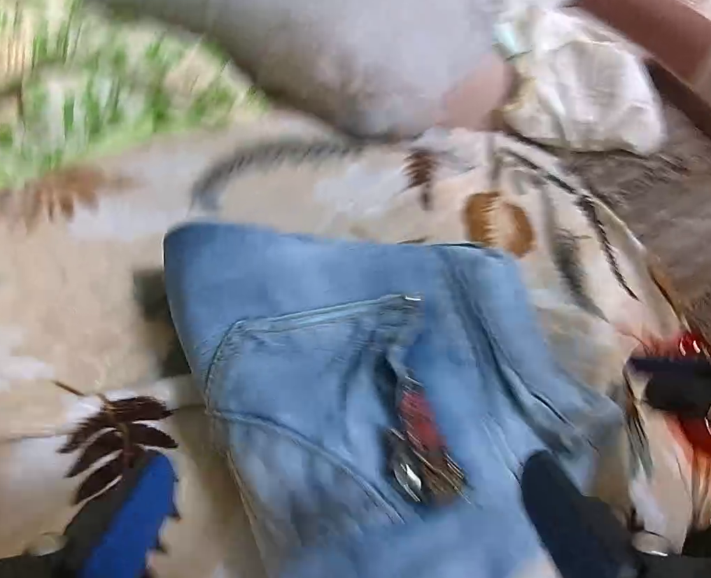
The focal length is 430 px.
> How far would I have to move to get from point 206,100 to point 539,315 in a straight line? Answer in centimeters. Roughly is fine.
Just about 41 cm.
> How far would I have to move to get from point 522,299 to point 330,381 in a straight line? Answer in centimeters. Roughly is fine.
Just about 15 cm.
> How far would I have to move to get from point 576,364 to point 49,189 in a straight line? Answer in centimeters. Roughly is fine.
Just about 48 cm.
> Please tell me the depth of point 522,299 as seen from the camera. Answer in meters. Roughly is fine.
0.27 m or so.
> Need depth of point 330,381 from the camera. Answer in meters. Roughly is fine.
Roughly 0.19 m.
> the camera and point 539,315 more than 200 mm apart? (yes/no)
yes
